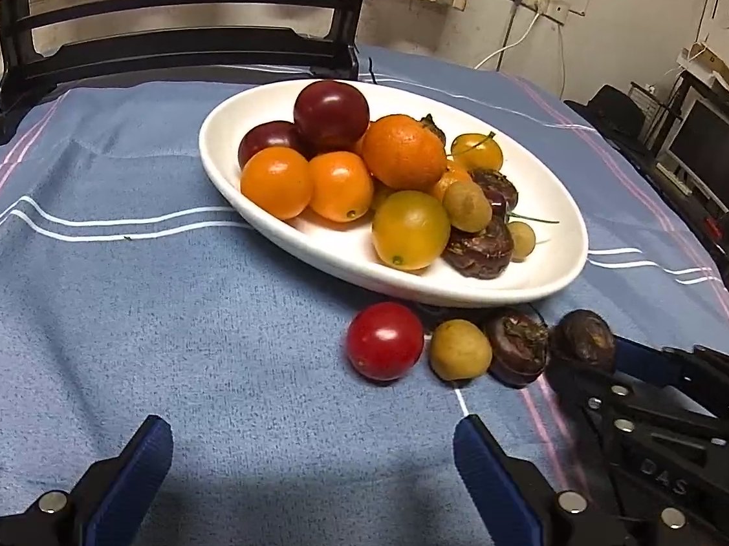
[request] Guess how far the round painted screen is from the lens.
[reply] Approx. 0.305 metres
[request] What does the red tomato measure across?
[reply] Approx. 0.033 metres
[request] Let me know the depth of the longan.
[reply] Approx. 0.154 metres
[request] How far is the red tomato from where the picture was taken?
[reply] Approx. 0.149 metres
